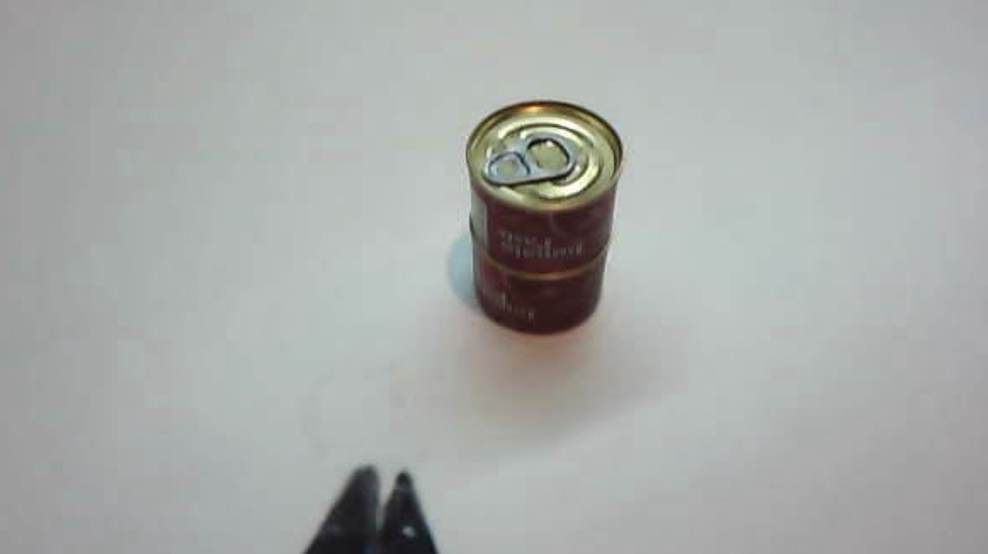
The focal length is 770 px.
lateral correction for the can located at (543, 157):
right
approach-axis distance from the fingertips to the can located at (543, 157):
7 inches
